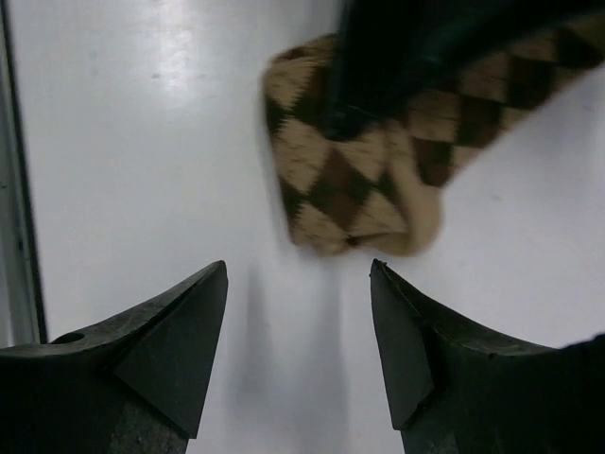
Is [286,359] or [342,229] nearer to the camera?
[342,229]

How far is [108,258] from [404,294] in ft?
0.494

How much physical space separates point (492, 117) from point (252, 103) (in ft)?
0.389

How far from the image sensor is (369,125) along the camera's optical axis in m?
0.154

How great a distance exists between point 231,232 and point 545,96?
0.174 m

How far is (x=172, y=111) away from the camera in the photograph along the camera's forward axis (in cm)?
17.8

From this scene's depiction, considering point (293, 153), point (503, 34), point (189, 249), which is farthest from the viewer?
point (189, 249)

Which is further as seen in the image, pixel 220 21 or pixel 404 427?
pixel 220 21

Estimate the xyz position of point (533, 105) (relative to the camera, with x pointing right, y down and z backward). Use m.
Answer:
(0.113, -0.060, -0.186)

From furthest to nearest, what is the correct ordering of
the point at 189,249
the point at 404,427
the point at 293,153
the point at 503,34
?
the point at 189,249, the point at 293,153, the point at 503,34, the point at 404,427

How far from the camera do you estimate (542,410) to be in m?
0.044

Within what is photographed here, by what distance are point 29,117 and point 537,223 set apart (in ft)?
0.869

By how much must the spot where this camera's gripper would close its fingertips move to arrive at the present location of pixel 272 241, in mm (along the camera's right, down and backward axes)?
(-14, -10, -43)

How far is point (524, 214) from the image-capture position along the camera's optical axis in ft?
0.670

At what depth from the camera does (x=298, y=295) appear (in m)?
0.198

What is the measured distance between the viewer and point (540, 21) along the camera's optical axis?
0.117 meters

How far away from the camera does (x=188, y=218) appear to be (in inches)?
7.33

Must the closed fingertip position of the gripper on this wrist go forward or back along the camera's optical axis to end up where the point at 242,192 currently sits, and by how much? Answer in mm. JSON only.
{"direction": "forward", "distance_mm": 38}

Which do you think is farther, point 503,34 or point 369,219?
point 369,219

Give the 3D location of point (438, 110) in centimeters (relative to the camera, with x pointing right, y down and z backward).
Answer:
(6.1, -5.5, -17.7)

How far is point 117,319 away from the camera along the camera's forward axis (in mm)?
90

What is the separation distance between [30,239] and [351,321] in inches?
6.58

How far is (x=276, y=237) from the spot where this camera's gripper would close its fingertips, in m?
0.046

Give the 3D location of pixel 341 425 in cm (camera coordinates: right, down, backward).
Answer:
(1.8, 11.5, -21.1)

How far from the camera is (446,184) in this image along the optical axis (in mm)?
197

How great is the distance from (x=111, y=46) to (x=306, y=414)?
214mm

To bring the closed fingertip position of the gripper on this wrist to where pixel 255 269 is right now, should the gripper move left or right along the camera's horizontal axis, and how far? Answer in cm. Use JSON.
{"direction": "left", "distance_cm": 2.3}
